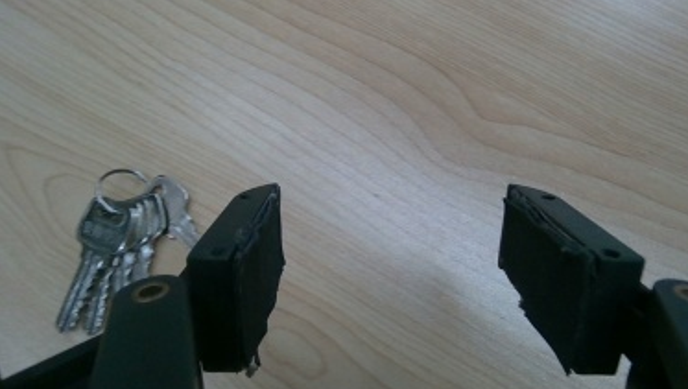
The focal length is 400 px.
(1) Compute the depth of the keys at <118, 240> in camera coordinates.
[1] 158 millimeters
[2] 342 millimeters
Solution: 1
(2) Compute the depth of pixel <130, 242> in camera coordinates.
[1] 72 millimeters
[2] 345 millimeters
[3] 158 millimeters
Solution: 3
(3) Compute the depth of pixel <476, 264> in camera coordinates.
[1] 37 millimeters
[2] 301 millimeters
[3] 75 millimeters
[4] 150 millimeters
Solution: 4
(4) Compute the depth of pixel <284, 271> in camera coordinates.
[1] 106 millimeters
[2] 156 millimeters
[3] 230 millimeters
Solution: 2
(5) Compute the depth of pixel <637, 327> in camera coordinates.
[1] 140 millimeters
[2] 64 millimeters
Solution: 2
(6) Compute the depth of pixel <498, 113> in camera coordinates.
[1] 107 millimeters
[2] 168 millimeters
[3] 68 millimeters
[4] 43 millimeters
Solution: 2
